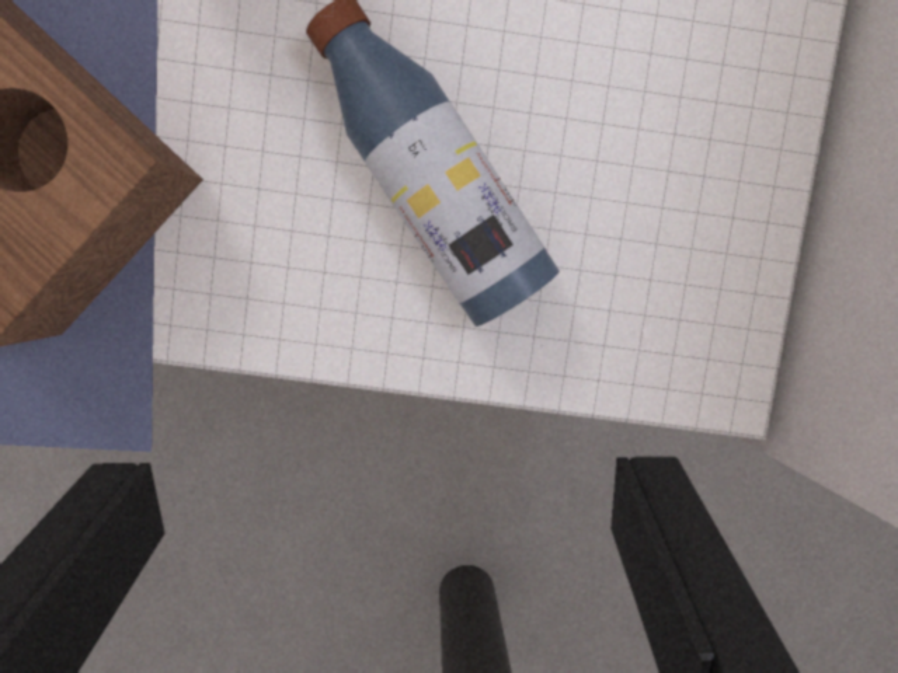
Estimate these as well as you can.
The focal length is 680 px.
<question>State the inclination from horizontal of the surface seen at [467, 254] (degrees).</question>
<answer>22 deg</answer>
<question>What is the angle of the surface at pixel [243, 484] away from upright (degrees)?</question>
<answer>90 deg</answer>
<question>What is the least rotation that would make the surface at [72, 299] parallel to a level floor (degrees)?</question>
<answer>90 deg</answer>
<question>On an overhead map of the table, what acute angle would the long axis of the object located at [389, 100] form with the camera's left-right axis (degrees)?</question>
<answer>56 deg</answer>
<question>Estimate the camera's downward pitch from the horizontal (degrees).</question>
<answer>84 deg</answer>
